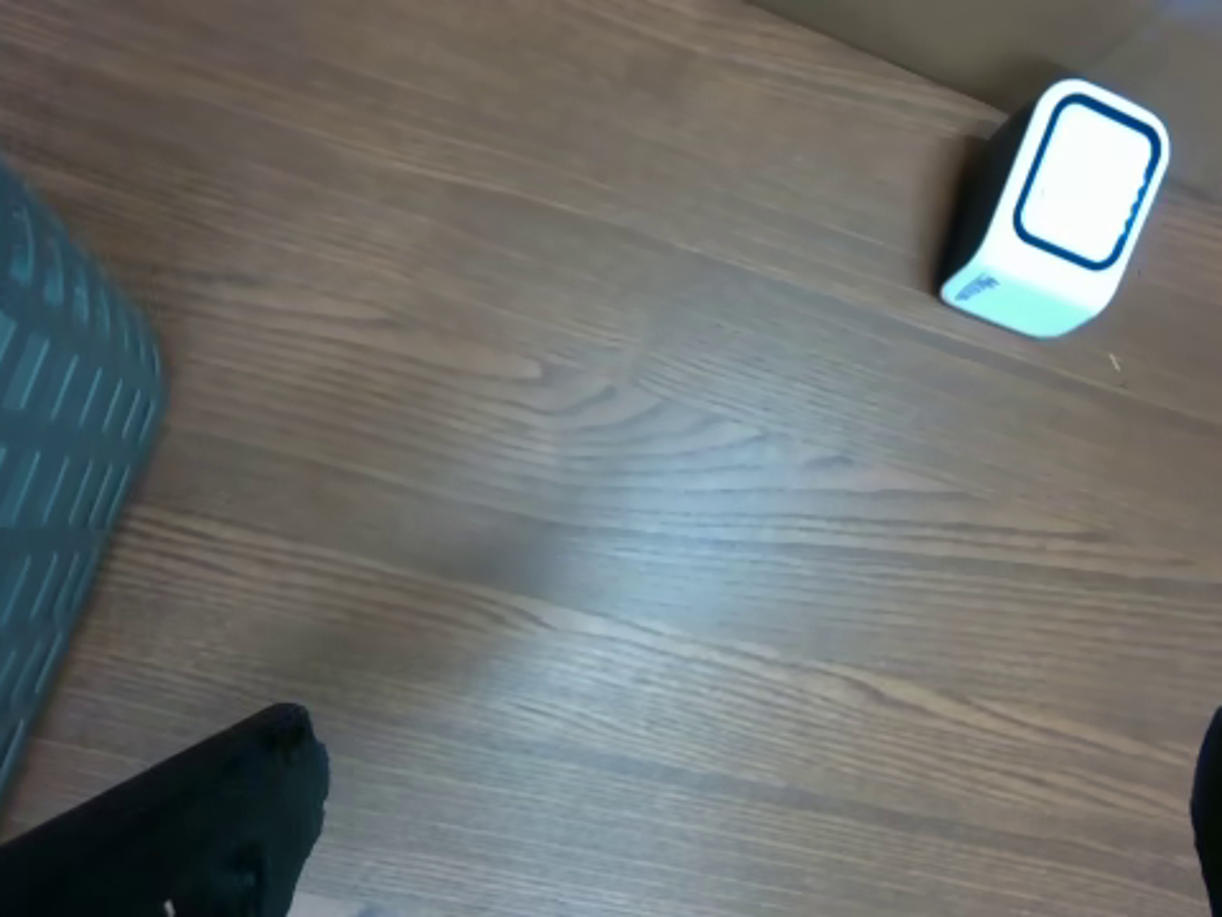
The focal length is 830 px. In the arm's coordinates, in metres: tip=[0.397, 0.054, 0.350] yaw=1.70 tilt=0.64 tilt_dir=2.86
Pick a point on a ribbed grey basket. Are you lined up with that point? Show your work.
Ribbed grey basket: pixel (11, 510)
Going straight down, the gripper lands at: (530, 602)
Error right in the picture ≈ -0.172 m
Error up in the picture ≈ 0.036 m
Picture right, in the arm's axes = (cos(yaw), sin(yaw)) = (cos(1.70), sin(1.70)) = (-0.129, 0.992)
Picture up, in the arm's axes = (-sin(yaw), cos(yaw)) = (-0.992, -0.129)
Move = error right · picture right + error up · picture up = -0.172 · (-0.129, 0.992) + 0.036 · (-0.992, -0.129) = (-0.014, -0.175) m
New position = tip + move = (0.397, 0.054) + (-0.014, -0.175) = (0.383, -0.121) m
Length of the move = √((-0.014)² + (-0.175)²) = 0.176 m
Lined up (within 0.02 m)? 0.176 ≥ 0.02, so no
